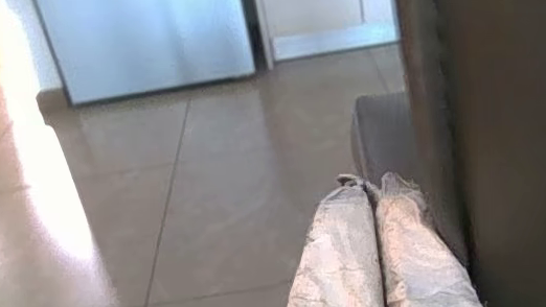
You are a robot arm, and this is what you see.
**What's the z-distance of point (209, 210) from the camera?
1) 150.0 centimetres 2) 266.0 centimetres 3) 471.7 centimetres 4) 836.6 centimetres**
1)

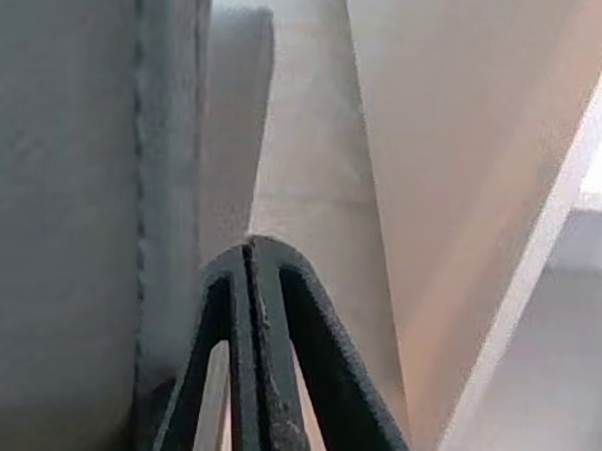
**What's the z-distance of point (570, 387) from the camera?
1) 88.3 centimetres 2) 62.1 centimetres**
1)

